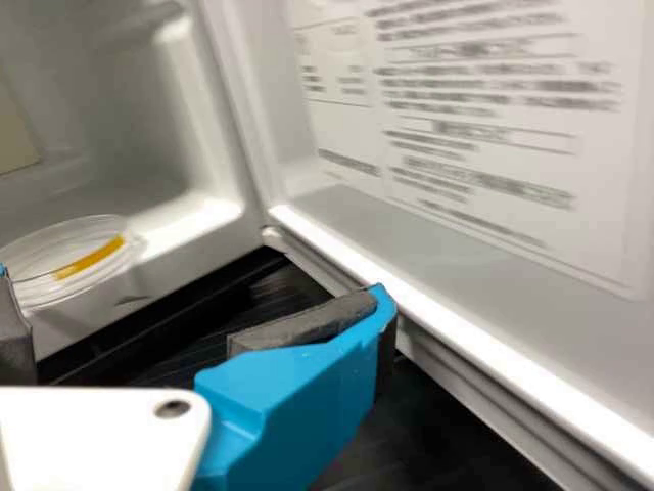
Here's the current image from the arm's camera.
Of the surface at [506, 228] and the surface at [145, 295], which one is farther from the camera?
surface at [145, 295]
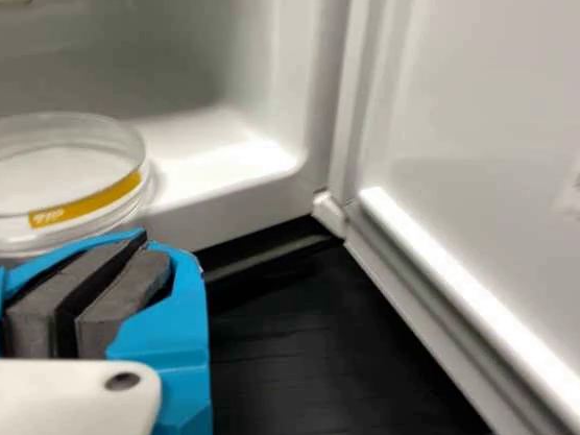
Of the surface at [197, 155] and the surface at [413, 209], which one is farther from the camera?
surface at [197, 155]
